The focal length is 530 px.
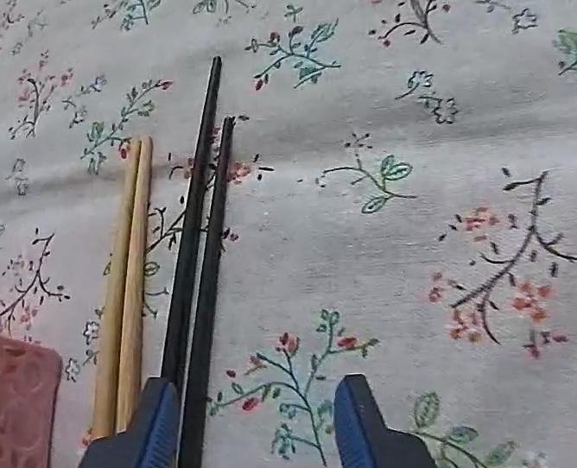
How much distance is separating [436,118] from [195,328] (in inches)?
4.19

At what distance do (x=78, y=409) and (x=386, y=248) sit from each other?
131mm

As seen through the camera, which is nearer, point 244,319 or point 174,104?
point 244,319

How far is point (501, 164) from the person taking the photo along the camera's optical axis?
6.06 inches

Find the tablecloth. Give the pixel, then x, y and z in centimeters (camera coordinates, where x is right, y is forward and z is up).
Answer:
(559, 81), at (8.8, 15.2, 5.0)

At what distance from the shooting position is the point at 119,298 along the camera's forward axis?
0.192m

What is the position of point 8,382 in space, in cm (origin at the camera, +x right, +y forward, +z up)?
(-10.4, 17.3, -5.5)

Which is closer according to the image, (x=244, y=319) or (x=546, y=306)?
(x=546, y=306)

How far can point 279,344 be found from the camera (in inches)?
6.43

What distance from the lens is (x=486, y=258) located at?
14.5 centimetres

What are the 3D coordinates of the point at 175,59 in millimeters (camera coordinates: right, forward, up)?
(-49, 225, 78)

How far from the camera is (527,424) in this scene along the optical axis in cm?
12.5

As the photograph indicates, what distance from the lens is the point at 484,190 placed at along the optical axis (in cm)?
15.3

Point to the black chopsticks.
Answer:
[204, 324]

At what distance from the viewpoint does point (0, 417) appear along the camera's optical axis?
0.549 feet

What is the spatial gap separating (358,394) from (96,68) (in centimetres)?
21.4

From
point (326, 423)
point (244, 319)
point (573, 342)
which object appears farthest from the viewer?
point (244, 319)

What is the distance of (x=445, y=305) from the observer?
0.481 ft

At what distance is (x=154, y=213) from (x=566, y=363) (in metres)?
0.154
